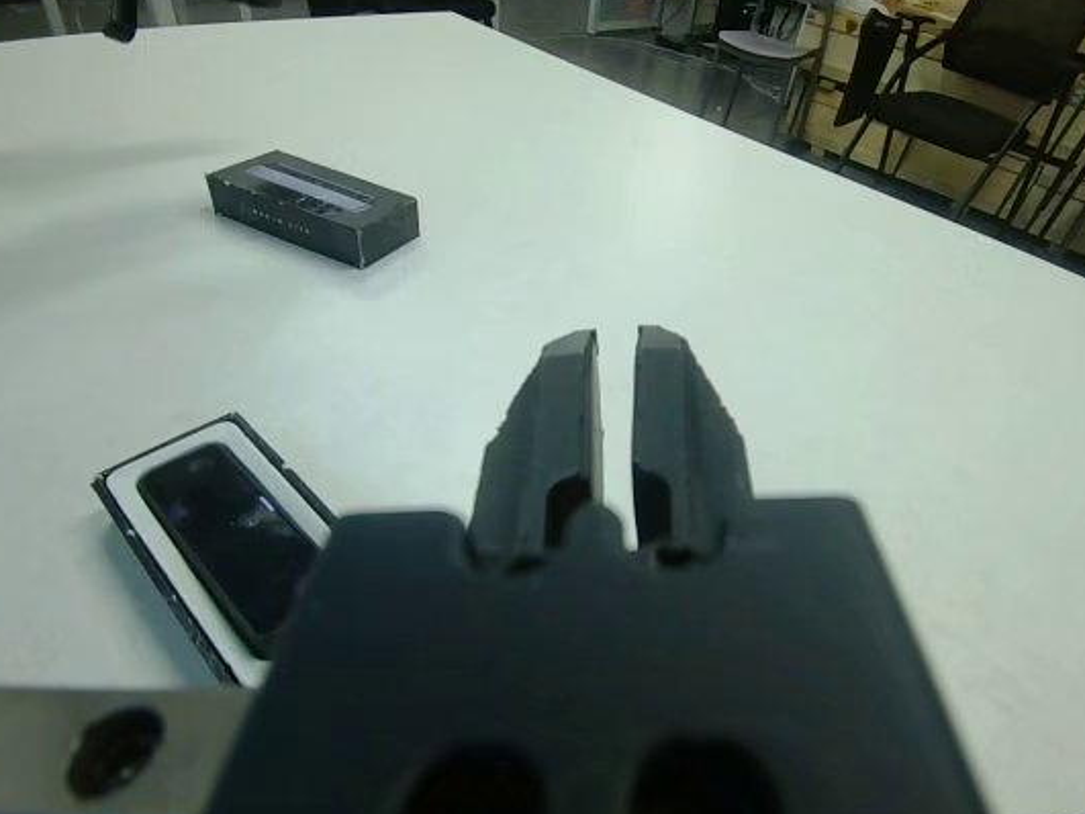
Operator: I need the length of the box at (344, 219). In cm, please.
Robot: Around 12.7 cm.
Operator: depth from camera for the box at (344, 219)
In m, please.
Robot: Around 0.350 m.
